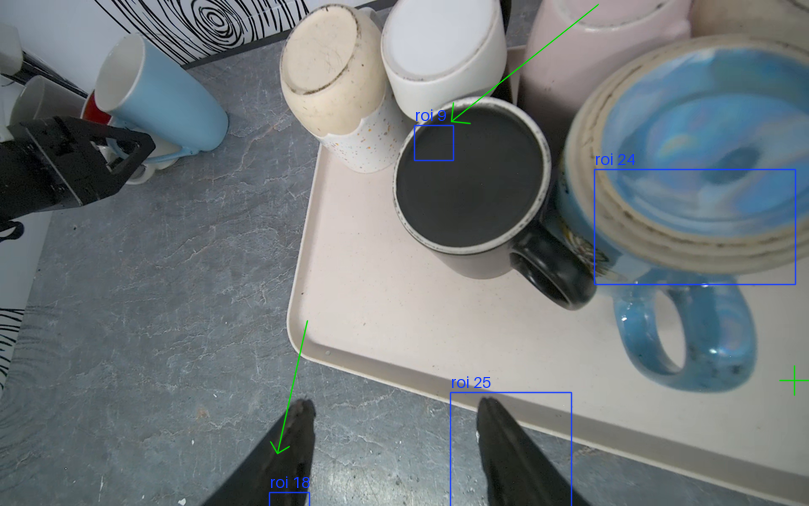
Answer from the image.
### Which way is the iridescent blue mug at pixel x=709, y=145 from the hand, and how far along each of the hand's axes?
Right by 4.2 inches / up by 3.0 inches / forward by 1.4 inches.

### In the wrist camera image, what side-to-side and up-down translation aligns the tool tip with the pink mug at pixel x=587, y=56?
Right by 3.7 inches / up by 4.1 inches.

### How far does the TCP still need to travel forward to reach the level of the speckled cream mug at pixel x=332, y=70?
6.3 inches.

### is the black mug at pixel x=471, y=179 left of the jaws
No.

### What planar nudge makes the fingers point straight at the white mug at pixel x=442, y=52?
Right by 1.1 inches / up by 4.3 inches.

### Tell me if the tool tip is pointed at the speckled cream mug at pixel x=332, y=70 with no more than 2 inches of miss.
No.

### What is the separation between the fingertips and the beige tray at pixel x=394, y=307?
6.0 inches.

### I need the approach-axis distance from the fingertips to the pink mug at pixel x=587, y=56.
3.8 inches.

